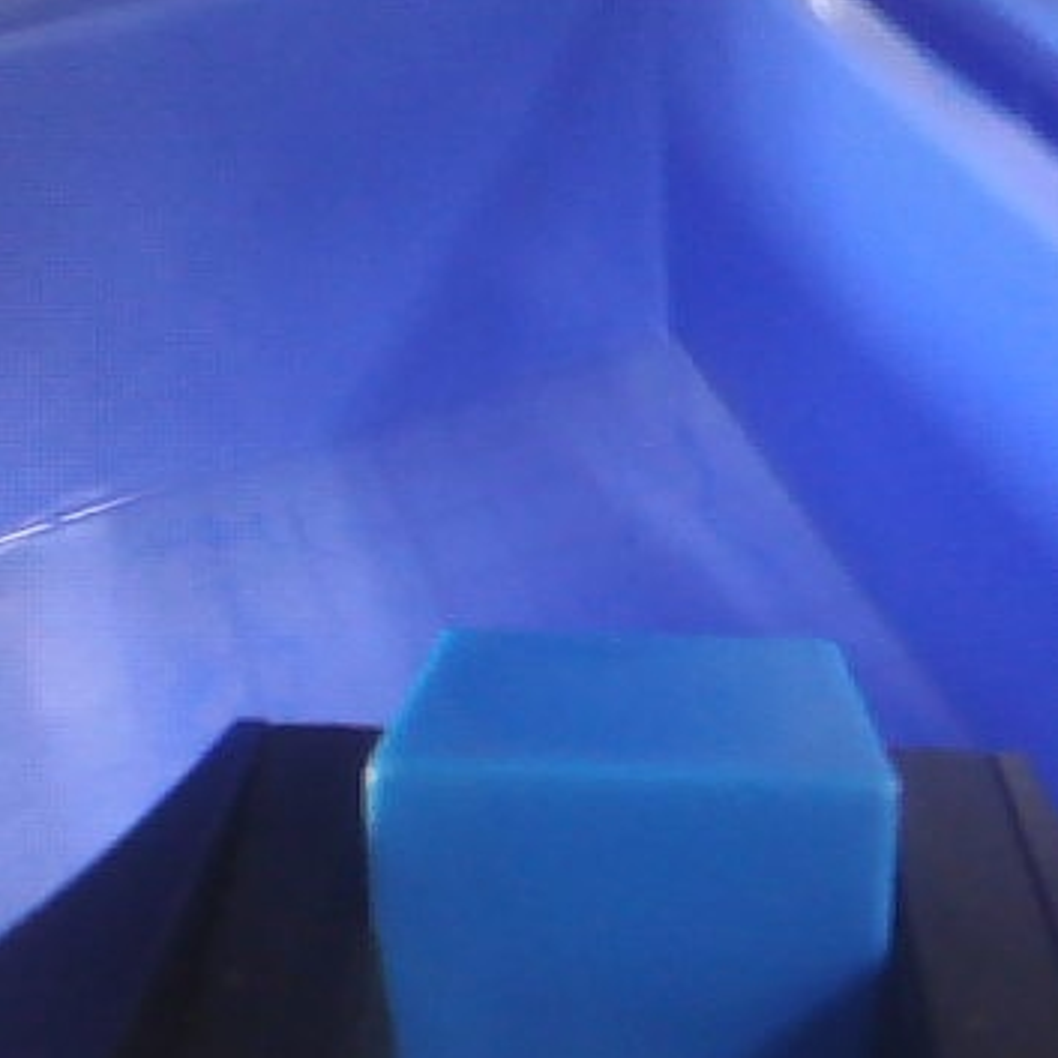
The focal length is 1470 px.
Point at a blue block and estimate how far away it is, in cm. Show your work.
Pixel: (630, 831)
Edges: (381, 933), (885, 944)
Apparent size = √((885 - 381)² + (944 - 933)²) = 504 px
Actual size ≈ 3.1 cm
Distance = focal length · actual size / apparent size = 1470 · 3.1 / 504 = 9.0 cm
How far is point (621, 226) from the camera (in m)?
0.503
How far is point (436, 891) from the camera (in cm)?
9.2
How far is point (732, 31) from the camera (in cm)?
40.3
